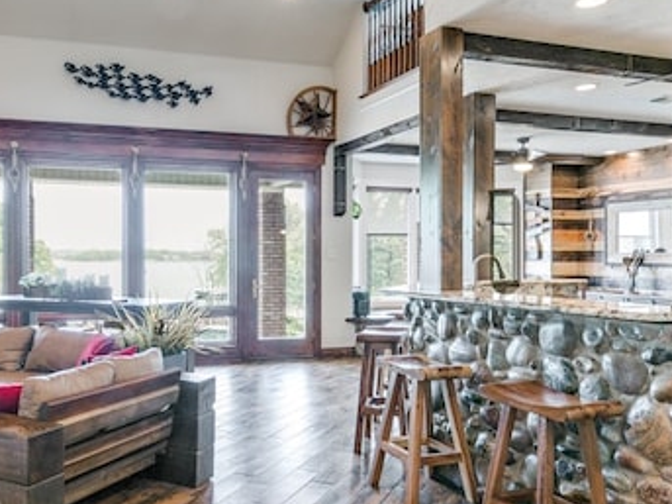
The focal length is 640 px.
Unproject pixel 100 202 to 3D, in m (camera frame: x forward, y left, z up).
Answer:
(6.93, 2.66, 0.56)

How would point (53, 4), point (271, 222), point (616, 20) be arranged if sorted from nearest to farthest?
1. point (616, 20)
2. point (53, 4)
3. point (271, 222)

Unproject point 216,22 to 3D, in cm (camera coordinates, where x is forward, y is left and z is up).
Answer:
(694, 133, 252)

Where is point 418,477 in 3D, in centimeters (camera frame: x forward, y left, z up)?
(326, -40, -114)

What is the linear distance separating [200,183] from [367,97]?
2.13 meters

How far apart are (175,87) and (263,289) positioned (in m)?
2.56

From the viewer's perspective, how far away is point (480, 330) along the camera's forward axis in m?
3.55

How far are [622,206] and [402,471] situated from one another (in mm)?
5849

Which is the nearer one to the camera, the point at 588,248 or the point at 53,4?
the point at 53,4

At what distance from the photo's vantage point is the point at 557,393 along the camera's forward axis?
2.90 m

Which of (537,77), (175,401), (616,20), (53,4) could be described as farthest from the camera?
(53,4)

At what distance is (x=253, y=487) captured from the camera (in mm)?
3460

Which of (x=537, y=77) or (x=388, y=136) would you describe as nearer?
(x=537, y=77)

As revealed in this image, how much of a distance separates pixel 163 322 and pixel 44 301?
1.69m

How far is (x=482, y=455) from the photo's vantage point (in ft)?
11.5

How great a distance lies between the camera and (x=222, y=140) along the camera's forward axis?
730cm

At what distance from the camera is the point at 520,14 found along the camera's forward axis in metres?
3.90

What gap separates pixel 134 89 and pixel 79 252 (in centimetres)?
193

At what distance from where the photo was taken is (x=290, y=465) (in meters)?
3.84

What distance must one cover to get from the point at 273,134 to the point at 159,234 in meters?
1.80

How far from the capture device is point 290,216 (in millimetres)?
7752

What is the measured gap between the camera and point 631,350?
2710 mm

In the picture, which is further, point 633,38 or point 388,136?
point 388,136
